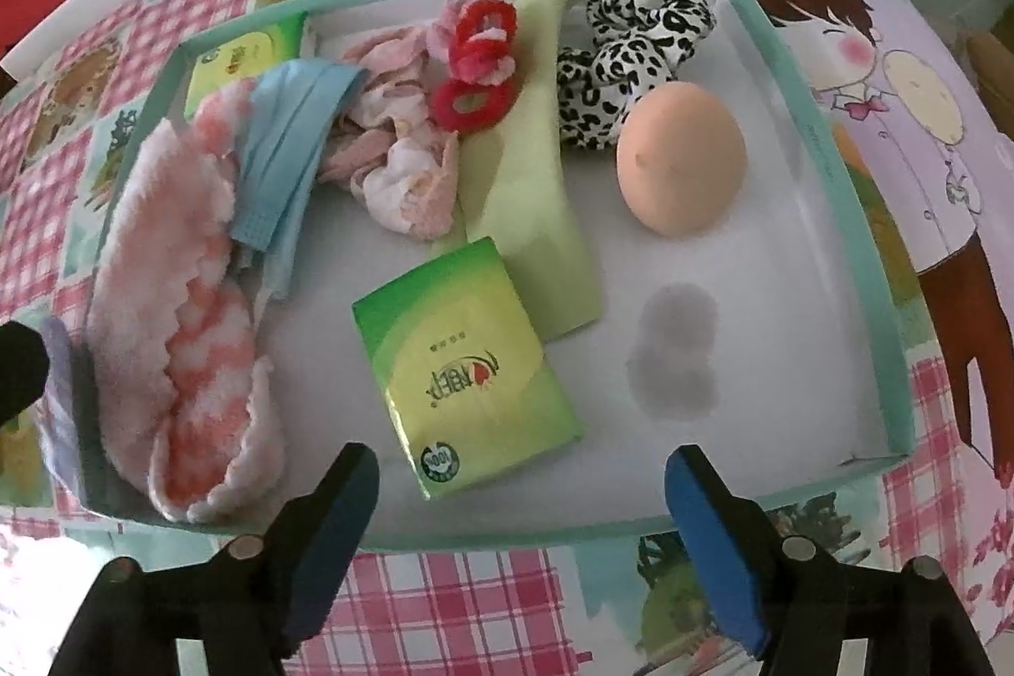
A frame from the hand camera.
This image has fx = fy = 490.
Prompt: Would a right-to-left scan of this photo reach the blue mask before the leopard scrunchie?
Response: no

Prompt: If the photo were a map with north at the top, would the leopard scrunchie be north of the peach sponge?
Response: yes

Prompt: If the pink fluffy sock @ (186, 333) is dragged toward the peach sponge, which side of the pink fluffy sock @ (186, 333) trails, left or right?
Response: left

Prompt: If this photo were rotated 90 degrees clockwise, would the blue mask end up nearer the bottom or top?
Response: top

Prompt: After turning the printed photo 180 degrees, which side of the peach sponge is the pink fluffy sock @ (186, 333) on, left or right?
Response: right

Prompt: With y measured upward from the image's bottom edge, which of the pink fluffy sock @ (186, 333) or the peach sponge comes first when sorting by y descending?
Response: the peach sponge

